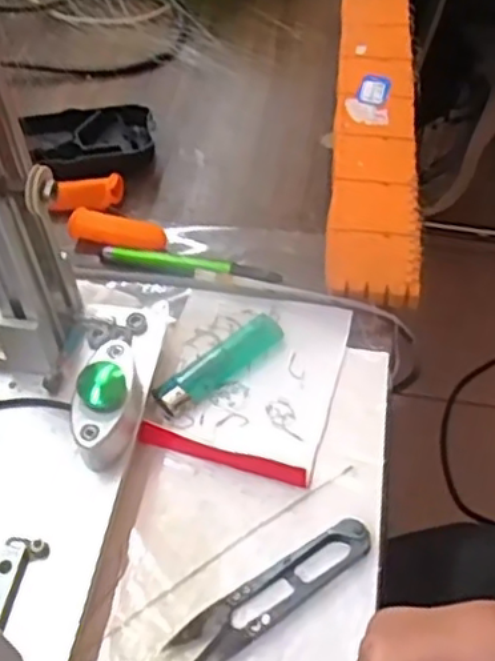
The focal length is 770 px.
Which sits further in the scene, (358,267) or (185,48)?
(185,48)

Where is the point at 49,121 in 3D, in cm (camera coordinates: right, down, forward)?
(-13.9, -14.7, 52.8)

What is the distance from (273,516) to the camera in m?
0.384

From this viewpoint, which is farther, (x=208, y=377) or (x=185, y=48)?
(x=185, y=48)

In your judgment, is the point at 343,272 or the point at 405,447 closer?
the point at 343,272

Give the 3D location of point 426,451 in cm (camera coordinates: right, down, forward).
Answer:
(25.4, 16.9, 114.4)

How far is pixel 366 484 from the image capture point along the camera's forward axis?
39.4 centimetres

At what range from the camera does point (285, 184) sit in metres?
0.516

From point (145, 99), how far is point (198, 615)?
0.370 meters

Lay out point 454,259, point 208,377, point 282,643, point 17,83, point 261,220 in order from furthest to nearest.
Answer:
1. point 454,259
2. point 17,83
3. point 261,220
4. point 208,377
5. point 282,643

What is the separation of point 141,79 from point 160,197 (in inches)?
4.95

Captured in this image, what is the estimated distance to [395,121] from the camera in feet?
1.743

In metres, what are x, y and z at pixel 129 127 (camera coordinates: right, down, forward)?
(-0.082, -0.142, 0.527)

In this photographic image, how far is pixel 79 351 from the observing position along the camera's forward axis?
414 millimetres

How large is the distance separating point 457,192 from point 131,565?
1.100 m

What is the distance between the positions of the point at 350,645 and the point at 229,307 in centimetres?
19.1

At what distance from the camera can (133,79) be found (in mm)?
584

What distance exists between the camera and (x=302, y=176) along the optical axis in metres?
0.519

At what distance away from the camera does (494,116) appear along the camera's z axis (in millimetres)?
1306

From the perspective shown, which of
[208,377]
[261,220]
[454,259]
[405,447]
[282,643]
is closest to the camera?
[282,643]

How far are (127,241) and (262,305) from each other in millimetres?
96

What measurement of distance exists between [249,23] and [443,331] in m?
0.736

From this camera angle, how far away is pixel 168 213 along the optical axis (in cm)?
50.5
